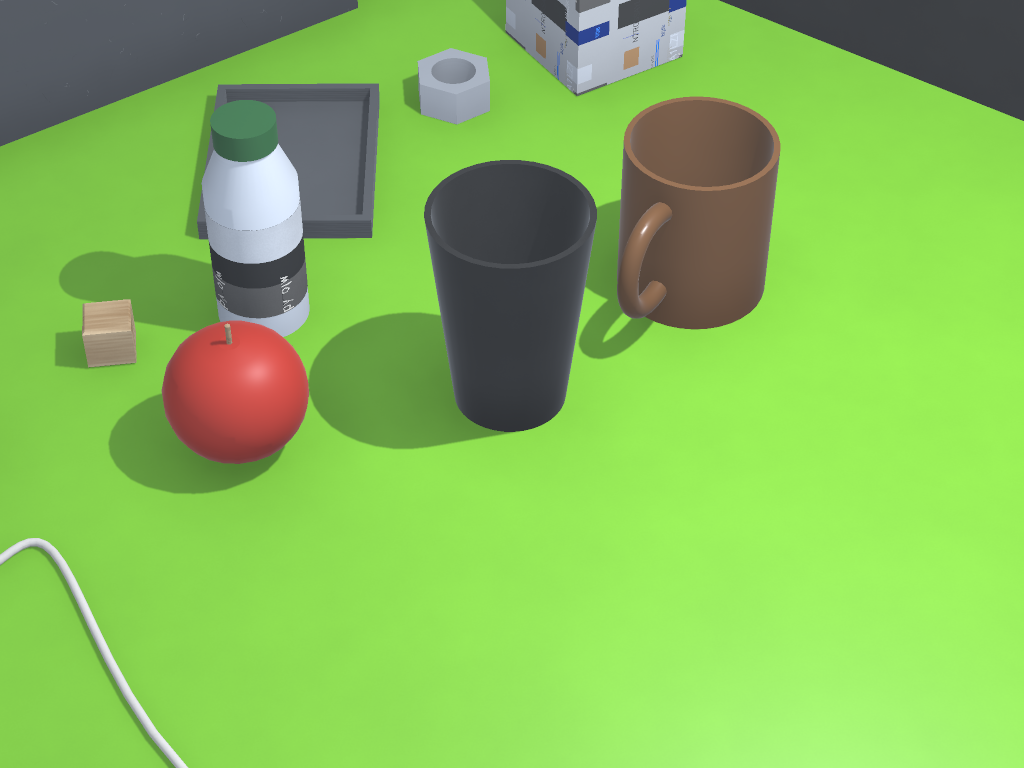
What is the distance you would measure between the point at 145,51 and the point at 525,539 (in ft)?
1.313

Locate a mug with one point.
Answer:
[695,227]

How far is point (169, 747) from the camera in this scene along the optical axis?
811 mm

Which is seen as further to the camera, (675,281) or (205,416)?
(675,281)

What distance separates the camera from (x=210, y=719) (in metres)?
0.825

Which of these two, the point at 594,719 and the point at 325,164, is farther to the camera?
the point at 325,164

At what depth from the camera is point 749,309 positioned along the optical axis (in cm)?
100.4

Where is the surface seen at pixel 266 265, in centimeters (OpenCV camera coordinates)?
(-11.6, -5.6, 95.8)

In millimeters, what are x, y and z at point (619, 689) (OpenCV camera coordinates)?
(44, 126, 837)

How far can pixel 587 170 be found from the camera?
1.089 m

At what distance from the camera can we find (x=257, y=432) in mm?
896

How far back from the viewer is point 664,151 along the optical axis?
1.007 m

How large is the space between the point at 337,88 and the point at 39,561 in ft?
1.164

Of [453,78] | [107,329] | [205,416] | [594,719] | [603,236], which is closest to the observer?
[594,719]

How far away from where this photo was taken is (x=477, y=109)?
3.677ft

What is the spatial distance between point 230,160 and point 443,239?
0.105 m

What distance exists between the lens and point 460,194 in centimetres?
91.4

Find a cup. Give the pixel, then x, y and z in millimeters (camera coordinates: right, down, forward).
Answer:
(510, 304), at (-1, -34, 879)

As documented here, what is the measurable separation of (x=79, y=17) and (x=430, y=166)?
204 mm
